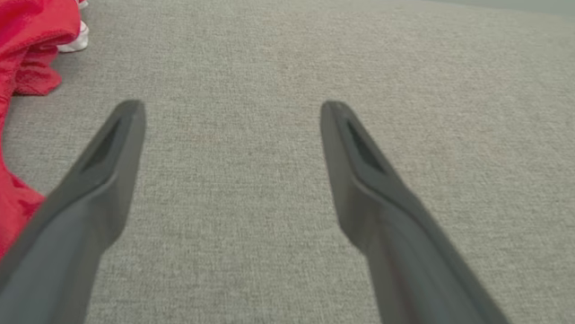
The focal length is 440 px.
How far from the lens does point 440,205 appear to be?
0.238 meters

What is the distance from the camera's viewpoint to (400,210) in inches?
3.12

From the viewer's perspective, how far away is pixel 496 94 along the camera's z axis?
1.024 ft

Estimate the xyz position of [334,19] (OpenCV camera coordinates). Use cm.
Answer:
(3.9, -11.6, 35.2)

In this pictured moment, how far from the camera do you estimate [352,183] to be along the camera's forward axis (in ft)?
0.277

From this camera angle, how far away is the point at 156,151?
21.7 cm

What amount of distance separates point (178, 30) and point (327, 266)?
18.8 cm

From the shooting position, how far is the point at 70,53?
0.827 ft

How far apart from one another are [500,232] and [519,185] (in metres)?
0.039

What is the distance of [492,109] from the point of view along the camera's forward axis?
11.85 inches

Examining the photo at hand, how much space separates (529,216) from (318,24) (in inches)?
7.43

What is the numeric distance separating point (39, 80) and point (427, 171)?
21.7 centimetres

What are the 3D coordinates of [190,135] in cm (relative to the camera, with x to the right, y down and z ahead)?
(-5.1, -1.3, 22.8)

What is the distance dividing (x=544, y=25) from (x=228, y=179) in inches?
14.69

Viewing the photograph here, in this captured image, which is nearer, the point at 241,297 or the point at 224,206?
the point at 241,297

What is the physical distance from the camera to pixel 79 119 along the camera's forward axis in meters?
0.219

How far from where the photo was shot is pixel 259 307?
18.3 centimetres

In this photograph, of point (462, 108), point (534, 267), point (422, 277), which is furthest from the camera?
point (462, 108)

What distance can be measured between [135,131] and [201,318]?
0.107 m

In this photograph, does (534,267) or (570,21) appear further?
(570,21)

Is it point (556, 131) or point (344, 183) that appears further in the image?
point (556, 131)

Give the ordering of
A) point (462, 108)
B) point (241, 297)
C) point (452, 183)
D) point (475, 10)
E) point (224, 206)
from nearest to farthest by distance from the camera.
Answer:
1. point (241, 297)
2. point (224, 206)
3. point (452, 183)
4. point (462, 108)
5. point (475, 10)

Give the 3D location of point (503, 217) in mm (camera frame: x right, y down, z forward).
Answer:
(106, 26, 241)
